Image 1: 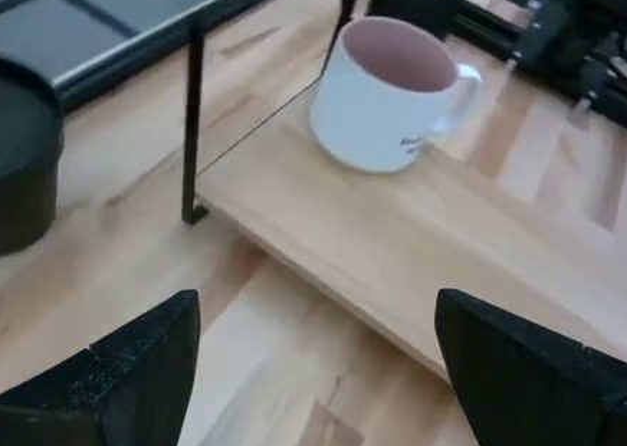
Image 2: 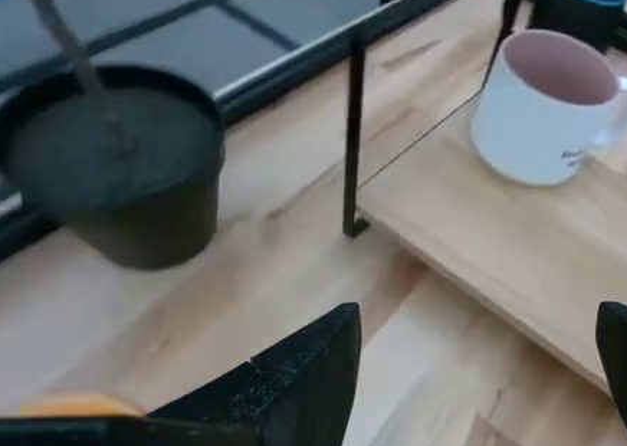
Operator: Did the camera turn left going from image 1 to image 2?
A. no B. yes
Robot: B
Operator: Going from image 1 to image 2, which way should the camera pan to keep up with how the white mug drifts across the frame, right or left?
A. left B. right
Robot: B
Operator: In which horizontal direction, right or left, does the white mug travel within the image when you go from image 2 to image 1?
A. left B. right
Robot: A
